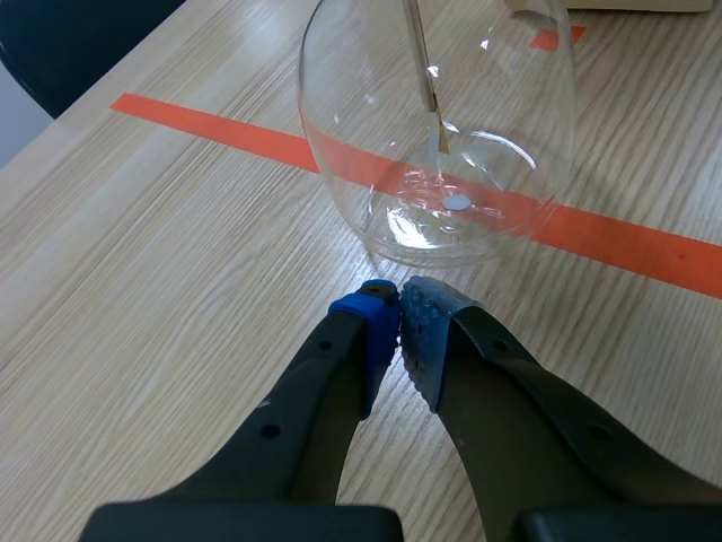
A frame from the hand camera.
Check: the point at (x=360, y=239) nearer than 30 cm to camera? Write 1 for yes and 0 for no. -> 1
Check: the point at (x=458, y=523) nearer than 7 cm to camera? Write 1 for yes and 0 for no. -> 0
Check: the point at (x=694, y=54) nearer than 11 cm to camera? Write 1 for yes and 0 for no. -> 0
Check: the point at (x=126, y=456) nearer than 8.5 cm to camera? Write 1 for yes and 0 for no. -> 0
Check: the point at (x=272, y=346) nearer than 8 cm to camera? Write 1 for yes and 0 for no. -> 0
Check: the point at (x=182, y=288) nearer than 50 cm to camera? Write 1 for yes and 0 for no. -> 1
